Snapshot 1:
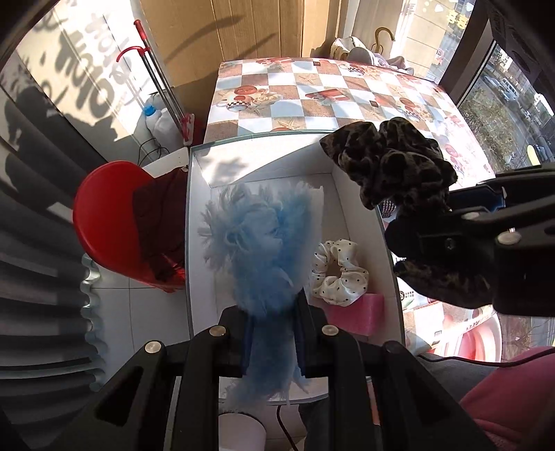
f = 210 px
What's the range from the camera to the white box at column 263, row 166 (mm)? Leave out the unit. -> 300
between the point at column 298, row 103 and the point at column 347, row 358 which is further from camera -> point at column 298, row 103
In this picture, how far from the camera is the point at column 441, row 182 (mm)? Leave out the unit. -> 62
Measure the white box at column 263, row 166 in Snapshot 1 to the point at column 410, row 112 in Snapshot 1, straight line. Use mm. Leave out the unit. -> 432
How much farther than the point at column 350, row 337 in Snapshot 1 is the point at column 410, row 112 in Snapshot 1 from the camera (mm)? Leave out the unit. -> 319
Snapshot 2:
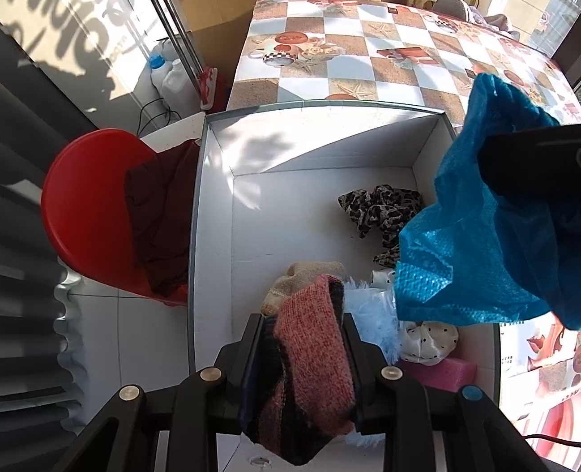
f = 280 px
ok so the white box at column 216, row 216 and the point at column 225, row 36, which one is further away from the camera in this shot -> point at column 225, row 36
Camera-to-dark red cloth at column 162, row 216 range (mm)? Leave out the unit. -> 532
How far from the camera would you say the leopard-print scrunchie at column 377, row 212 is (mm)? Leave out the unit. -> 219
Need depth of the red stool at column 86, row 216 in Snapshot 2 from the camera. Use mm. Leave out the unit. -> 411
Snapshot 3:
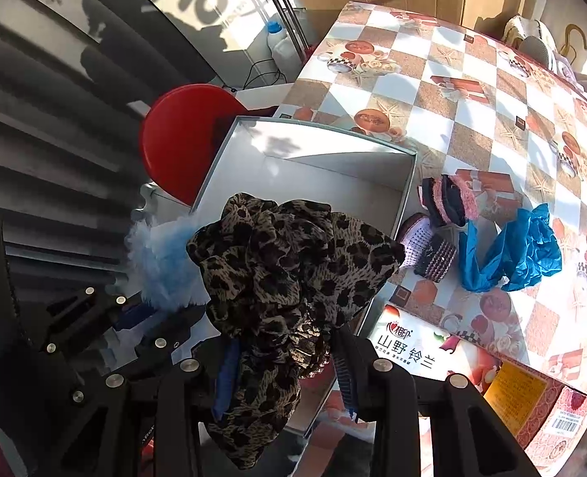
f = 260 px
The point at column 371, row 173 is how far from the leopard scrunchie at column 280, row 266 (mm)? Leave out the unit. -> 239
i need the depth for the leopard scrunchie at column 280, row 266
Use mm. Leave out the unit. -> 89
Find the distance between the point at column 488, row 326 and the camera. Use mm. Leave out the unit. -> 238
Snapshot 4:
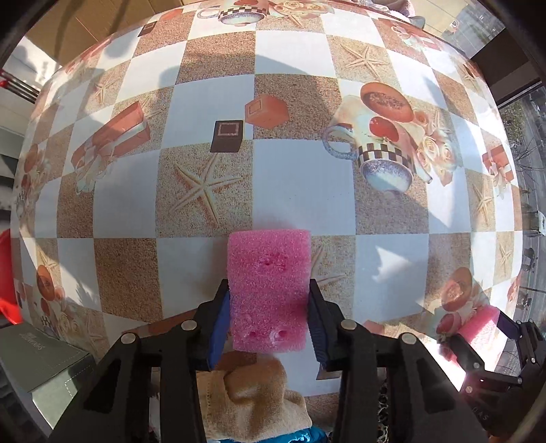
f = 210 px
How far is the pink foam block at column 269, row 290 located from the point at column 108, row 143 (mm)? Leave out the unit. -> 149
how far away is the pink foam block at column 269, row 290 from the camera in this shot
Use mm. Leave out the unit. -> 105
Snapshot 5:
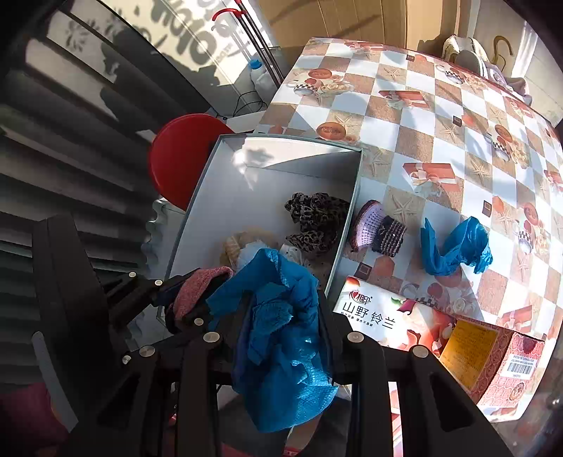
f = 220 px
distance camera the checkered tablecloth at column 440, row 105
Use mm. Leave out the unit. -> 279
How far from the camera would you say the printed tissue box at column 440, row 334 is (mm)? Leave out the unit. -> 183
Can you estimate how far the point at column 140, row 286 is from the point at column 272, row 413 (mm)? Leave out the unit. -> 141
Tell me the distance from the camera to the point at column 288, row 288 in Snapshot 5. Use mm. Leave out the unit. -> 102
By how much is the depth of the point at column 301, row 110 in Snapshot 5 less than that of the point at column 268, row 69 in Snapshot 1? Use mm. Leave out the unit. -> 67
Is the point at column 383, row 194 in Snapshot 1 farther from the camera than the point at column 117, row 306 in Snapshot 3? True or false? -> false
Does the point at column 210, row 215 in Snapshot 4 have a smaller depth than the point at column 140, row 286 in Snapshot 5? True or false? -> true
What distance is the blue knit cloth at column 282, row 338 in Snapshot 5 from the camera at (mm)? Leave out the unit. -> 91
